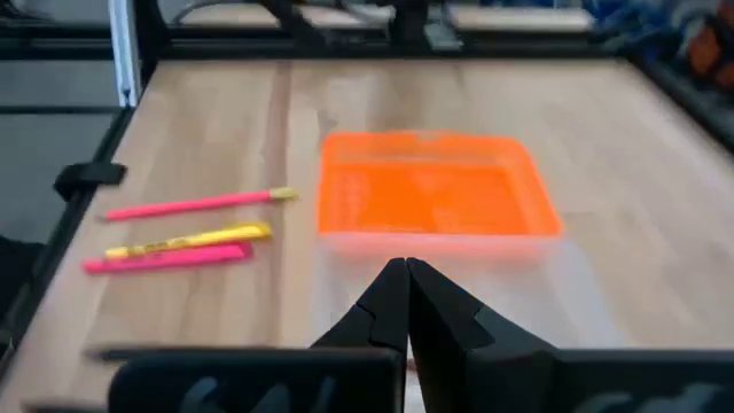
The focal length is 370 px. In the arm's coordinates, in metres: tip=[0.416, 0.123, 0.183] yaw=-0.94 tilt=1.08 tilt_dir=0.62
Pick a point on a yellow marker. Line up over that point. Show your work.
Yellow marker: pixel (248, 231)
Where the gripper would land: below the picture
Error right in the picture ≈ -0.113 m
Error up in the picture ≈ 0.143 m
Picture right, in the arm's axes = (cos(yaw), sin(yaw)) = (cos(-0.94), sin(-0.94)) = (0.590, -0.808)
Picture up, in the arm's axes = (-sin(yaw), cos(yaw)) = (0.808, 0.590)
Move = error right · picture right + error up · picture up = -0.113 · (0.590, -0.808) + 0.143 · (0.808, 0.590) = (0.049, 0.176) m
Target = tip + move = (0.416, 0.123) + (0.049, 0.176) = (0.465, 0.299) m
Distance to move = √(0.049² + 0.176²) = 0.183 m
Already lined up (within 0.02 m)? 0.183 ≥ 0.02, so no
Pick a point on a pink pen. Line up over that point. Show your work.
Pink pen: pixel (225, 252)
Where the gripper would land: below the picture
Error right in the picture ≈ -0.128 m
Error up in the picture ≈ 0.121 m
Picture right, in the arm's axes = (cos(yaw), sin(yaw)) = (cos(-0.94), sin(-0.94)) = (0.590, -0.808)
Picture up, in the arm's axes = (-sin(yaw), cos(yaw)) = (0.808, 0.590)
Move = error right · picture right + error up · picture up = -0.128 · (0.590, -0.808) + 0.121 · (0.808, 0.590) = (0.022, 0.175) m
Target = tip + move = (0.416, 0.123) + (0.022, 0.175) = (0.438, 0.298) m
Distance to move = √(0.022² + 0.175²) = 0.176 m
Already lined up (within 0.02 m)? 0.176 ≥ 0.02, so no
